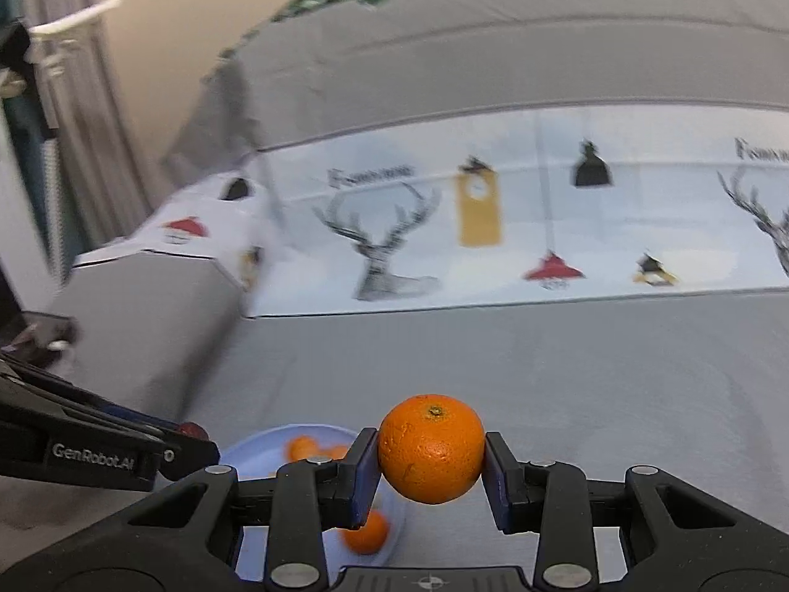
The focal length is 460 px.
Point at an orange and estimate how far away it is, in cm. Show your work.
Pixel: (430, 439)
Endpoints: (431, 395), (431, 503)
Apparent span = 503 − 395 = 108 px
Real span ≈ 3.3 cm
Distance = focal length × real span ÷ apparent span = 460 × 3.3 ÷ 108 = 14.1 cm
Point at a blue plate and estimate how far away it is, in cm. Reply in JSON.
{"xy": [259, 455], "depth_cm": 41.2}
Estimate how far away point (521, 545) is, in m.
0.312
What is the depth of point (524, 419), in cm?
41.8
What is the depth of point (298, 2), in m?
0.645
